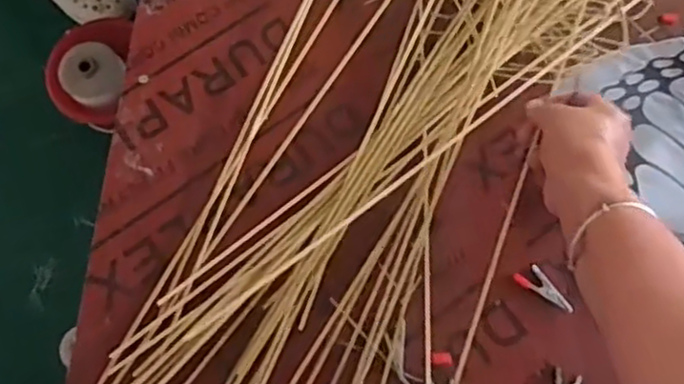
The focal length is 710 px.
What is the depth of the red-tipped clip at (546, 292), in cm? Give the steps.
Opposite edges: (513, 274), (573, 312)
Real size: about 5.6 cm
Size in the image = sqrt((573 - 513)^2 + (312 - 274)^2) = 71 px
Depth = focal length * real size / size in the image = 710 * 5.6 / 71 = 56.0 cm
